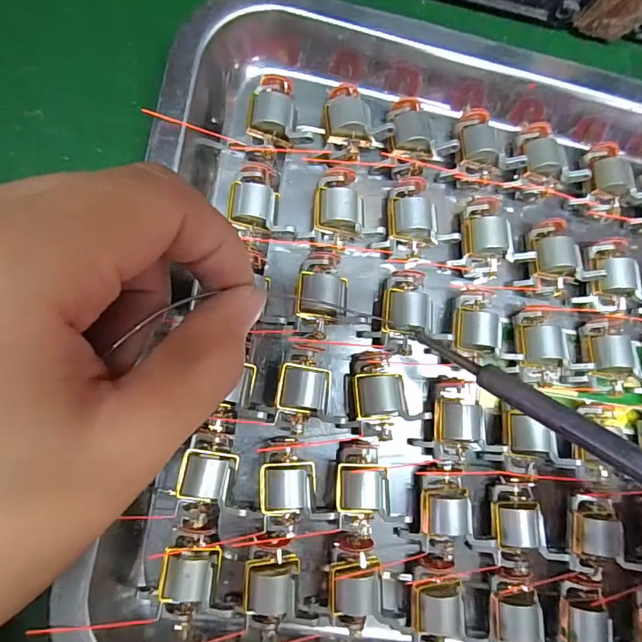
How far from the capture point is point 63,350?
7.9 centimetres

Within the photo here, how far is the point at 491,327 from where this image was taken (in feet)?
0.59

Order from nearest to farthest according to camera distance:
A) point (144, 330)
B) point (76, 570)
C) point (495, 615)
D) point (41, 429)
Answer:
1. point (41, 429)
2. point (144, 330)
3. point (76, 570)
4. point (495, 615)

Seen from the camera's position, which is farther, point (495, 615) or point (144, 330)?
point (495, 615)

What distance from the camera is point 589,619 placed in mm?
177

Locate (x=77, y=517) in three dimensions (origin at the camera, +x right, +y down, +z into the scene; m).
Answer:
(-0.044, 0.036, 0.085)

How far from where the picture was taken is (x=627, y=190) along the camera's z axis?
0.651 ft

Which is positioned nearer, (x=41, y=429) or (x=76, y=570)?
(x=41, y=429)

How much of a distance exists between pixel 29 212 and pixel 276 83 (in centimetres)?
13.6

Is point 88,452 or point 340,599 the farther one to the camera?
point 340,599

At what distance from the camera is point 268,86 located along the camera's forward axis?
185mm

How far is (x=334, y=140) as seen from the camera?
0.603 ft

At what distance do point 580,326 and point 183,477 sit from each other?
0.17 m

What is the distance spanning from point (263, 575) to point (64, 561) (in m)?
0.09

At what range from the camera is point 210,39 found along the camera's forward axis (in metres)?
0.17

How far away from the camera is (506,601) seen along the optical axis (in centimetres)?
17.4

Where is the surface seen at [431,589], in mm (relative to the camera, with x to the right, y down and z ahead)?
(40, 98, 170)

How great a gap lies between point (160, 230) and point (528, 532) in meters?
0.17

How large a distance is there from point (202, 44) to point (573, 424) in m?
0.18

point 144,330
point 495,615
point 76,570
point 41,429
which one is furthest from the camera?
point 495,615

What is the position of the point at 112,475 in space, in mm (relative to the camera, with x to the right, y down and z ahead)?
(-39, 29, 88)

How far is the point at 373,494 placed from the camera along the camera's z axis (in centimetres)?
16.7

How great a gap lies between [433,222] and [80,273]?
0.14 meters
